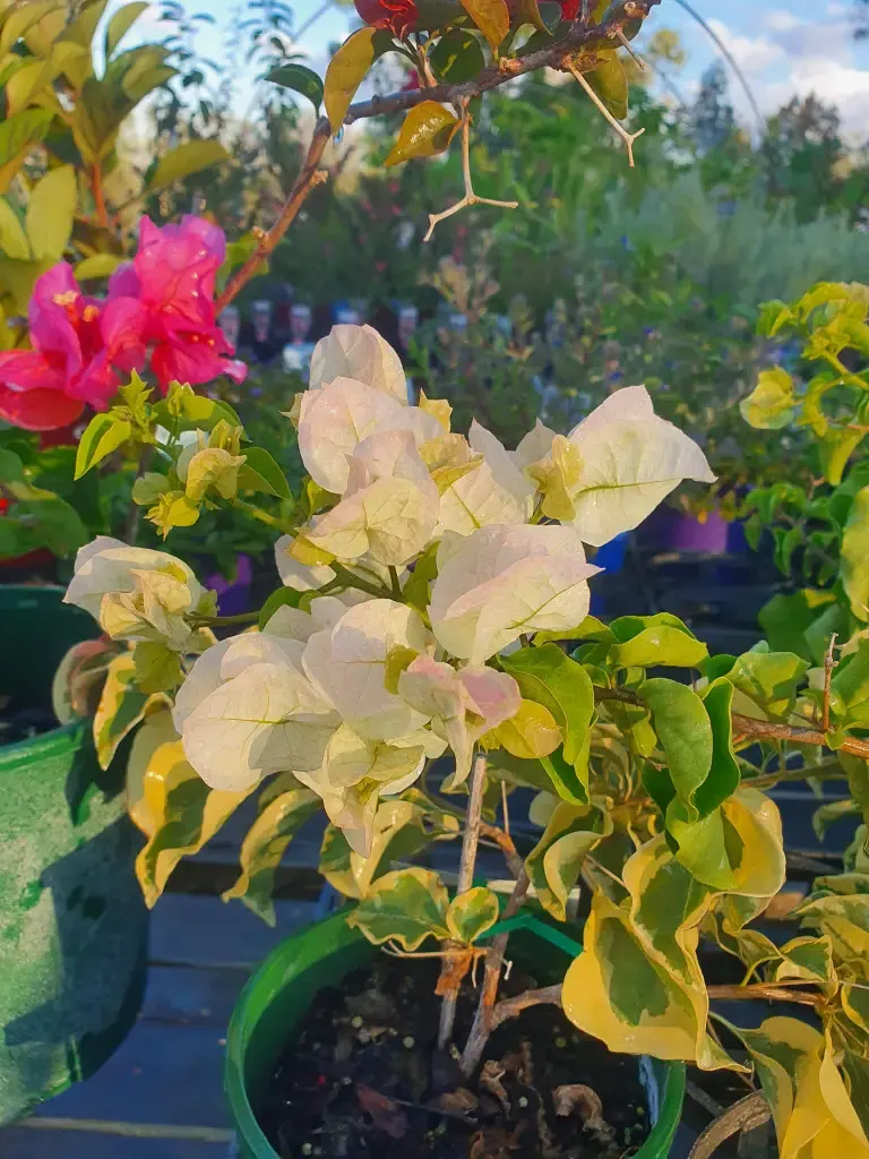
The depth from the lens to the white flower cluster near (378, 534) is 33.6 centimetres.
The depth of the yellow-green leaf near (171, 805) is 45.8 centimetres.
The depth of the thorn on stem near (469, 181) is 37.4 centimetres.
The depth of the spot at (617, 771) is 44.2 centimetres.
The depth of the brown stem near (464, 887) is 42.2 centimetres.
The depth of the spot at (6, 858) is 44.6 centimetres.
